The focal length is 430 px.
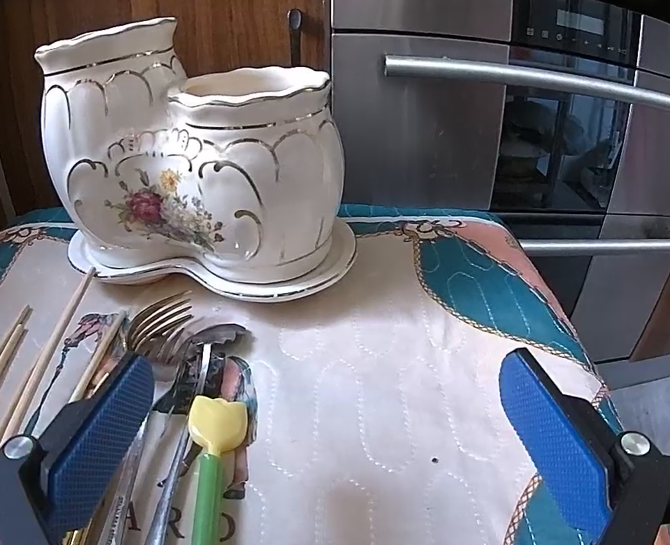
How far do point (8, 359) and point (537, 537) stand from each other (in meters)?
0.267

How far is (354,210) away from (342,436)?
197mm

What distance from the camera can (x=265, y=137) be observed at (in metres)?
0.176

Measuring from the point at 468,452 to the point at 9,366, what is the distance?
0.235 metres

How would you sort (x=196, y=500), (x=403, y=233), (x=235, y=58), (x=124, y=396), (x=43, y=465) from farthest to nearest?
1. (x=235, y=58)
2. (x=403, y=233)
3. (x=196, y=500)
4. (x=124, y=396)
5. (x=43, y=465)

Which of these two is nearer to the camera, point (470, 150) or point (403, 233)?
point (403, 233)

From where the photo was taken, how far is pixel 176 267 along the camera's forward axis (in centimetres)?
23.1

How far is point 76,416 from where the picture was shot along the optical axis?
0.077m

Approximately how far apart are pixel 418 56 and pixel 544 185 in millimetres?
235

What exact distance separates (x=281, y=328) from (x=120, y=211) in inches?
4.14

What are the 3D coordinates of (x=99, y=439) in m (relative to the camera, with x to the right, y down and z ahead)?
(-0.051, 0.038, 0.078)

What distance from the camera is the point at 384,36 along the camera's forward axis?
0.398 meters

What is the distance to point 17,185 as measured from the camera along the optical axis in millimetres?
481

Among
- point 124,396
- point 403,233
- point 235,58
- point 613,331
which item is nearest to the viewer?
point 124,396

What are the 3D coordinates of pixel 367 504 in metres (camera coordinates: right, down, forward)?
(0.012, 0.085, 0.140)

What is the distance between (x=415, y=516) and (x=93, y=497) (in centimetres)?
10.9

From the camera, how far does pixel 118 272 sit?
0.224 m

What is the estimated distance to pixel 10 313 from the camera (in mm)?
217

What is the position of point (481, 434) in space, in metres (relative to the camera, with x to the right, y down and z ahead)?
(0.061, 0.069, 0.164)

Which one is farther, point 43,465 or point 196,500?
point 196,500

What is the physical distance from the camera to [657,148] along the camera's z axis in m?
0.456

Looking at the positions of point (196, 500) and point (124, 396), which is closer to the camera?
point (124, 396)

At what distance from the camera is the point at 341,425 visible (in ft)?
0.564
